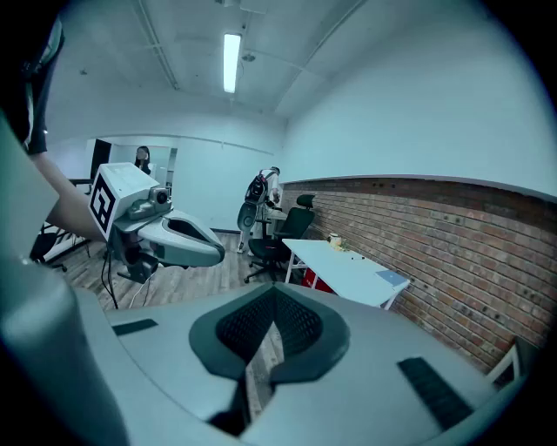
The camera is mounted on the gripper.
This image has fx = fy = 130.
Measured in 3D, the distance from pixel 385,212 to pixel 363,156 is 0.6 metres.
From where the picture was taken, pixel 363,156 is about 1.0 metres away.
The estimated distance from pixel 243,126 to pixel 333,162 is 2.4 metres.
